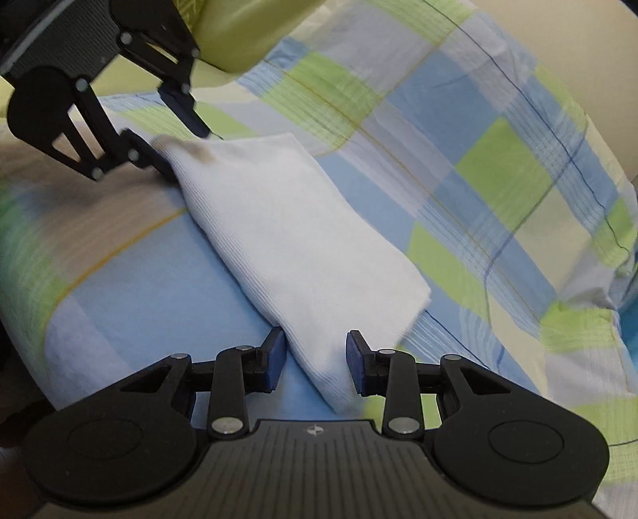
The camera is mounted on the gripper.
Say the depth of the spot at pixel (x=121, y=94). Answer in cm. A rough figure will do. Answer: It's roughly 26 cm from the lens.
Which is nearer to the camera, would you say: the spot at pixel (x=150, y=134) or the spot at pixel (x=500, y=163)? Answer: The spot at pixel (x=150, y=134) is closest.
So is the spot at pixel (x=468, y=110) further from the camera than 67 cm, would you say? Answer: No.
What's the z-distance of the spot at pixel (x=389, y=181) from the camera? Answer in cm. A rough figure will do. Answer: Approximately 47 cm.
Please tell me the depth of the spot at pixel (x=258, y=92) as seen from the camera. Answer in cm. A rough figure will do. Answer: I'd say 45 cm.
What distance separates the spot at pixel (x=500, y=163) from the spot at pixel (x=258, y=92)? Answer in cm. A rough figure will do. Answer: Roughly 45 cm.
